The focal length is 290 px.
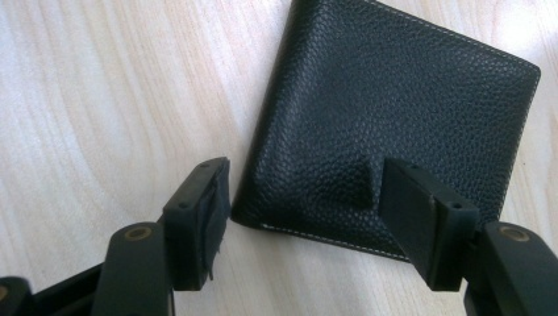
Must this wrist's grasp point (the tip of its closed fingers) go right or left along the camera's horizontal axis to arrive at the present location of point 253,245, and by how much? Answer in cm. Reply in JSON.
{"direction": "left", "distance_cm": 1.9}

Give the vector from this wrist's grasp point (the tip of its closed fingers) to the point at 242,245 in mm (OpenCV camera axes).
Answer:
(-23, 27, 4)

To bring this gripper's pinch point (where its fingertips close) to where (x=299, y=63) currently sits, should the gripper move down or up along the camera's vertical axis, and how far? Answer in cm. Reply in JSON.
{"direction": "up", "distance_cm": 4.5}

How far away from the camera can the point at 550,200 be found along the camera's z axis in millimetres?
140

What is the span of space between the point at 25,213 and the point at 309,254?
109mm

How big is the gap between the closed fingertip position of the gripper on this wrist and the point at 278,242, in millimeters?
29

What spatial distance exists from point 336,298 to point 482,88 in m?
0.112

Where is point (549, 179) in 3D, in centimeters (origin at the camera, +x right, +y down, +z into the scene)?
(13.4, 1.0, 13.9)

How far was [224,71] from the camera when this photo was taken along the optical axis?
0.114 metres

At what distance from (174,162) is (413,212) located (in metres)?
0.086

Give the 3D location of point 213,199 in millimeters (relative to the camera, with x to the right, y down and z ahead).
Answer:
(-17, 11, 77)

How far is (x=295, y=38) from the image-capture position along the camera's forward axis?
4.42 inches

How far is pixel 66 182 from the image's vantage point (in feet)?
0.348

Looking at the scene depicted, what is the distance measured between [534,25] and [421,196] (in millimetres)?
125

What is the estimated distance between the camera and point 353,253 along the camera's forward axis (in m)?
0.124

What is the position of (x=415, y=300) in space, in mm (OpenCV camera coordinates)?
(63, 65, 130)

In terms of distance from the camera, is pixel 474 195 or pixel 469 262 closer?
pixel 469 262

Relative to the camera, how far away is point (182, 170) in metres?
0.113

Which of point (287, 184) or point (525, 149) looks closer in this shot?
point (287, 184)

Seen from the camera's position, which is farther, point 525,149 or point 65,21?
point 525,149

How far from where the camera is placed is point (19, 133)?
0.103 metres

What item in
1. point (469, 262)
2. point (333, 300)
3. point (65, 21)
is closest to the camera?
point (469, 262)

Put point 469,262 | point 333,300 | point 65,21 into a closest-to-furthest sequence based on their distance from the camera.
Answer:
point 469,262
point 65,21
point 333,300

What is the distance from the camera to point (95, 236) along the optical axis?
0.356 ft

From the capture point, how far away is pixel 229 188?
0.116 meters

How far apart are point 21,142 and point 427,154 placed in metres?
0.157

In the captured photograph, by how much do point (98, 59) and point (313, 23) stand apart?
0.275 ft
